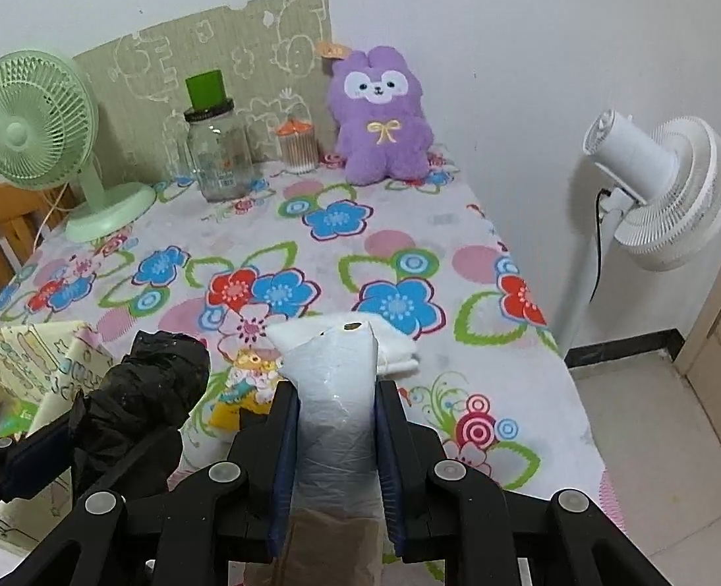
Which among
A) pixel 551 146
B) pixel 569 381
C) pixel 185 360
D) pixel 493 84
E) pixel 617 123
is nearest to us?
pixel 185 360

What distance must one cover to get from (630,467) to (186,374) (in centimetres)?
117.5

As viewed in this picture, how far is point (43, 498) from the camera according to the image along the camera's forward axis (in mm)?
146

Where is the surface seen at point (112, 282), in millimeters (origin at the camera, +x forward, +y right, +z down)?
(433, -304, -13)

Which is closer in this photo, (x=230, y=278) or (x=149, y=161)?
(x=230, y=278)

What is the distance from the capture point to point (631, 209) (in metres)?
0.586

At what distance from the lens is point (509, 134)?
66.6 cm

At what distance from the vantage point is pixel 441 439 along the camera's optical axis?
256 mm

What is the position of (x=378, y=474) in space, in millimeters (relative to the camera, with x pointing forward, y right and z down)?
(108, 6, 52)

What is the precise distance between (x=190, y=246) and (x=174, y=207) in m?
0.140

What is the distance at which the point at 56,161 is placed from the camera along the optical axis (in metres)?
0.419

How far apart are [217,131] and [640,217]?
68.0 centimetres

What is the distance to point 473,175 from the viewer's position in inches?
28.14

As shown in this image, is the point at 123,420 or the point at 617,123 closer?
the point at 123,420

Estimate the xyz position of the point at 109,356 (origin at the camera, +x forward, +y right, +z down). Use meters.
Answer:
(0.241, -0.173, 0.045)

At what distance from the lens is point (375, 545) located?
0.321 ft

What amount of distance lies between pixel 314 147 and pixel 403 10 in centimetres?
27.2

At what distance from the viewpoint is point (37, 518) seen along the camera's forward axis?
0.451 ft

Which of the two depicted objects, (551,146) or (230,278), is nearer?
(230,278)

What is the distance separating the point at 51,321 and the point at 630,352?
1480 mm

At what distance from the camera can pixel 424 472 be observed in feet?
0.265

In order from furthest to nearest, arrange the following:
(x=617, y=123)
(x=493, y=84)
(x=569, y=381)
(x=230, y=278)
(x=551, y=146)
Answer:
(x=551, y=146)
(x=493, y=84)
(x=617, y=123)
(x=230, y=278)
(x=569, y=381)

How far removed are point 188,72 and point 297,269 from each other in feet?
1.412
